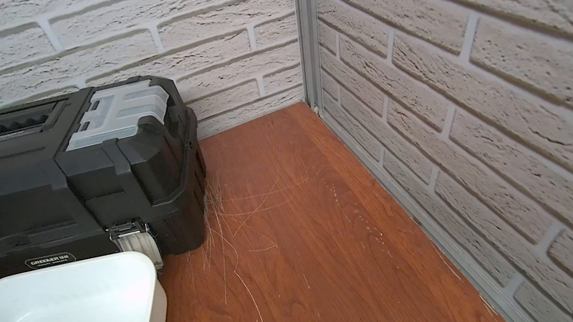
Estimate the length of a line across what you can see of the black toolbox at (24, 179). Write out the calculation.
Physical size ≈ 22.2 cm
Opposite edges: (8, 107), (45, 266)
Size in pixels = √((45 − 8)² + (266 − 107)²) = 163 px
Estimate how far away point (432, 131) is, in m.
0.397
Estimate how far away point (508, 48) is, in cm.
26.8
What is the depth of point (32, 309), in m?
0.402
